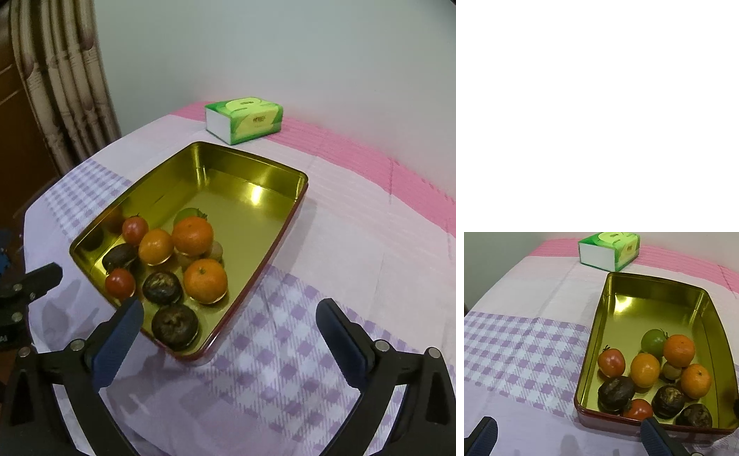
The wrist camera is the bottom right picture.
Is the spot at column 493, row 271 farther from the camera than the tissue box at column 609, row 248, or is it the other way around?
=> The spot at column 493, row 271
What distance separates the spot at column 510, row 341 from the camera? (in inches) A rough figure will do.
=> 10 in
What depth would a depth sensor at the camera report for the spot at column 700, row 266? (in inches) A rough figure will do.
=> 18 in
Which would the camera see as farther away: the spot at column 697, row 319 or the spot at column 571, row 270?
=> The spot at column 571, row 270
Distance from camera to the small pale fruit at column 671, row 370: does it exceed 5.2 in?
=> Yes
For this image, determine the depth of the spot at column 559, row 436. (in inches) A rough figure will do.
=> 7 in
